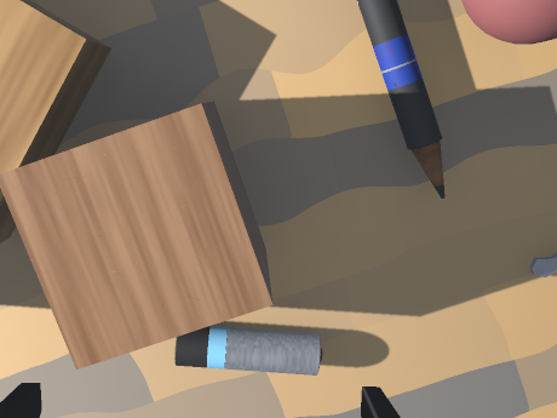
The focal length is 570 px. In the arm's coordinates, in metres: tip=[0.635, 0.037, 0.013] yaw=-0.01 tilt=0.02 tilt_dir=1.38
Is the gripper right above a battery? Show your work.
Battery: pixel (250, 350)
Where the gripper would land: (218, 281)
Offset right in the image ≈ 0.011 m
Offset up in the image ≈ -0.020 m
Image right, in the arm's axes = (cos(yaw), sin(yaw)) = (cos(-0.01), sin(-0.01)) = (1.000, -0.010)
Image up, in the arm's axes = (-sin(yaw), cos(yaw)) = (0.010, 1.000)
Move = offset right * image right + offset up * image up = 0.011 * (1.000, -0.010) + (-0.020) * (0.010, 1.000) = (0.011, -0.020) m
New position = tip + move = (0.635, 0.037) + (0.011, -0.020) = (0.646, 0.017) m
Length of the move = sqrt(0.011^2 + (-0.020)^2) = 0.023 m
Lined up (within 0.02 m)? 0.023 >= 0.02, so no
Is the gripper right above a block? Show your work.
Block: pixel (141, 235)
Where the gripper would land: (218, 281)
Offset right in the image ≈ -0.017 m
Offset up in the image ≈ 0.031 m
Image right, in the arm's axes = (cos(yaw), sin(yaw)) = (cos(-0.01), sin(-0.01)) = (1.000, -0.010)
Image up, in the arm's axes = (-sin(yaw), cos(yaw)) = (0.010, 1.000)
Move = offset right * image right + offset up * image up = -0.017 * (1.000, -0.010) + 0.031 * (0.010, 1.000) = (-0.017, 0.031) m
New position = tip + move = (0.635, 0.037) + (-0.017, 0.031) = (0.618, 0.068) m
Length of the move = sqrt((-0.017)^2 + 0.031^2) = 0.035 m
Lined up (within 0.02 m)? 0.035 >= 0.02, so no
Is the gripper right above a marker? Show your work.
Marker: pixel (397, 61)
Where the gripper would land: (218, 281)
Offset right in the image ≈ 0.058 m
Offset up in the image ≈ 0.078 m
Image right, in the arm's axes = (cos(yaw), sin(yaw)) = (cos(-0.01), sin(-0.01)) = (1.000, -0.010)
Image up, in the arm's axes = (-sin(yaw), cos(yaw)) = (0.010, 1.000)
Move = offset right * image right + offset up * image up = 0.058 * (1.000, -0.010) + 0.078 * (0.010, 1.000) = (0.059, 0.077) m
New position = tip + move = (0.635, 0.037) + (0.059, 0.077) = (0.694, 0.114) m
Length of the move = sqrt(0.059^2 + 0.077^2) = 0.097 m
Lined up (within 0.02 m)? 0.097 >= 0.02, so no
